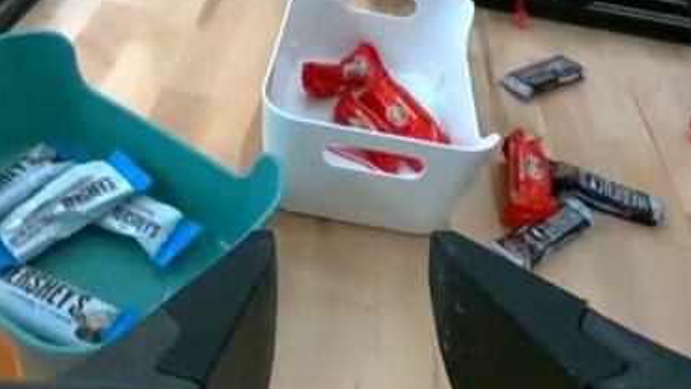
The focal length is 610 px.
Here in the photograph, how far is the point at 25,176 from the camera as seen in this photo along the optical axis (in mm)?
342

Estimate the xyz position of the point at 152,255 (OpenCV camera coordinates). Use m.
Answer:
(-0.106, 0.033, 0.327)

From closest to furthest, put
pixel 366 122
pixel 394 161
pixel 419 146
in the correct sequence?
pixel 419 146 < pixel 394 161 < pixel 366 122

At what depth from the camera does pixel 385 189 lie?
14.20 inches

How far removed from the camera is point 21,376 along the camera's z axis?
228 mm

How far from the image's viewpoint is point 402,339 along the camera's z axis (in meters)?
0.339

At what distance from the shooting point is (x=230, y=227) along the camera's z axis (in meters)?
0.340

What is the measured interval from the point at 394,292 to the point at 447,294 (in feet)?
0.870

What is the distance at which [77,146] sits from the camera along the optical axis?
0.373m

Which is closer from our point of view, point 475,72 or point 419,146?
point 419,146

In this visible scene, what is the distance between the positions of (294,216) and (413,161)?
83 millimetres

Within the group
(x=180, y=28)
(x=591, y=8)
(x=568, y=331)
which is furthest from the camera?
(x=591, y=8)

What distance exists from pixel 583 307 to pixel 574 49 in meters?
0.580

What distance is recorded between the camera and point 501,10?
63.2 centimetres

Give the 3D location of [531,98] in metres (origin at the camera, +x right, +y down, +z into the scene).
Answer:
(0.158, -0.083, 0.528)

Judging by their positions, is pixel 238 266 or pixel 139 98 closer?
pixel 238 266

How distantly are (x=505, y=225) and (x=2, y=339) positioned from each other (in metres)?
0.305

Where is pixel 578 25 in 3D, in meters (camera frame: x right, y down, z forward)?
(0.241, -0.177, 0.638)

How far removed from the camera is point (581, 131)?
507 millimetres

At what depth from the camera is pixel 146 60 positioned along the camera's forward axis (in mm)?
469

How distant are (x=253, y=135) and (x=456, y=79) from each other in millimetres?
156

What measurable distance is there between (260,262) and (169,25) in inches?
18.54

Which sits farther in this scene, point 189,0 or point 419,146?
point 189,0
